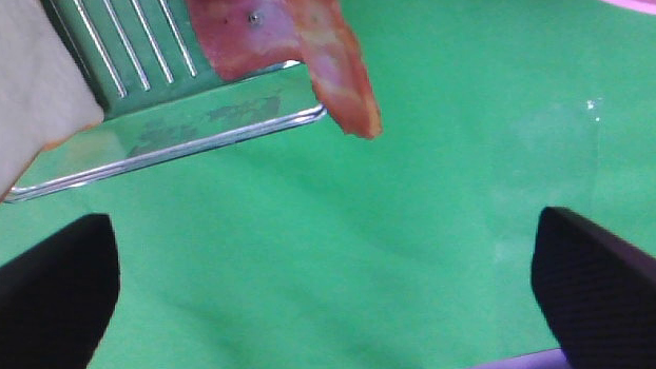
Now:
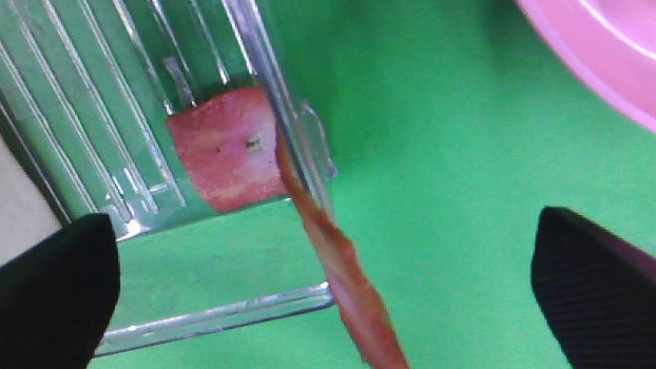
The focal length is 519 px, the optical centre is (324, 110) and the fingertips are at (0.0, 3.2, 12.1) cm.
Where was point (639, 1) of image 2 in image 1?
out of view
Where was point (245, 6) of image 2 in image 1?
out of view
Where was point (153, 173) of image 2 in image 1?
[170, 46]
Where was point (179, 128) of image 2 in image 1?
out of view
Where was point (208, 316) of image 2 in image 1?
[222, 137]
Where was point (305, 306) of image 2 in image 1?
[300, 123]
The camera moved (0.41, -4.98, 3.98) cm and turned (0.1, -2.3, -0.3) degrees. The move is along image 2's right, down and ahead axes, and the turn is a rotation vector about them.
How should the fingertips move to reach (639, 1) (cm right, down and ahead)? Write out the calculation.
In image 1: out of view, so can't triangulate
Estimated depth ≈ 15.0 cm
Right of the camera = (x - centre x) * depth / focal length = (639 - 324) * 15.0 / 519 = 9.1 cm
Down from the camera = (y - centre y) * depth / focal length = (1 - 110) * 15.0 / 519 = -3.2 cm
From the fingertips = (right, down, depth) - fingertips = (9.1, -3.2, 15.0) - (0.0, 3.2, 12.1) = (9.1, -6.4, 2.9) cm
Between the fingers? no
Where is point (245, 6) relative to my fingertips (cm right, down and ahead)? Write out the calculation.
In image 1: out of view, so can't triangulate
Estimated depth ≈ 11.6 cm
Right of the camera = (x - centre x) * depth / focal length = (245 - 324) * 11.6 / 519 = -1.8 cm
Down from the camera = (y - centre y) * depth / focal length = (6 - 110) * 11.6 / 519 = -2.3 cm
From the fingertips = (right, down, depth) - fingertips = (-1.8, -2.3, 11.6) - (0.0, 3.2, 12.1) = (-1.8, -5.5, -0.5) cm
Between the fingers? no
